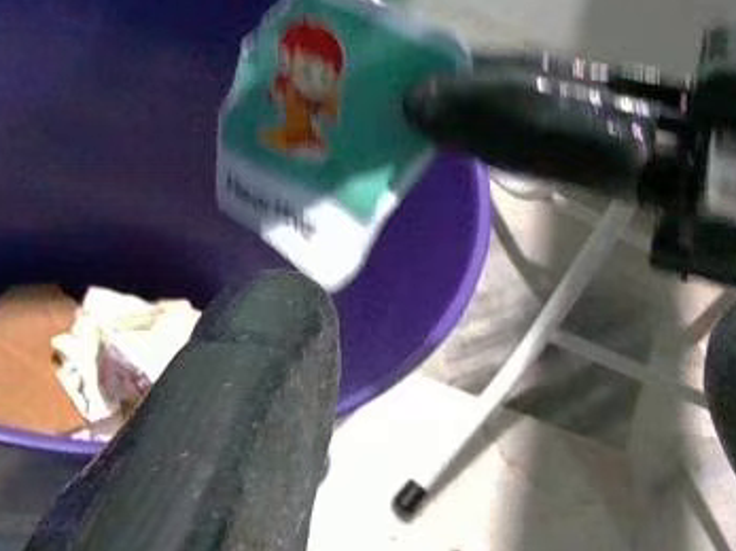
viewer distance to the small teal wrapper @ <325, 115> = 0.271 m
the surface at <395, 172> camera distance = 0.264 m
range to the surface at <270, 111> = 0.283 m
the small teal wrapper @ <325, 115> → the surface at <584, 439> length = 0.828 m
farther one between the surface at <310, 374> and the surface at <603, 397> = The surface at <603, 397>
